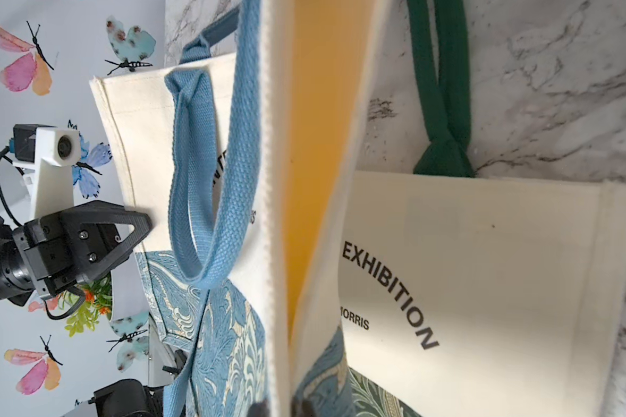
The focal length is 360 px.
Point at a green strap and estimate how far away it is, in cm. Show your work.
Pixel: (443, 93)
Edge pixels: (413, 56), (468, 52)
Span in pixels = sqrt((468 - 413)**2 + (56 - 52)**2) = 55 px
Physical span ~ 3.1 cm
Depth = focal length * physical span / span in pixels = 360 * 3.1 / 55 = 20.3 cm
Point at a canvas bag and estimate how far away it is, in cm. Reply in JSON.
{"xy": [294, 369], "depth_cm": 8.1}
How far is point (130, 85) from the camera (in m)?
0.292
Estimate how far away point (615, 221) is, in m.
0.159
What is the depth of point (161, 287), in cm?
34.1
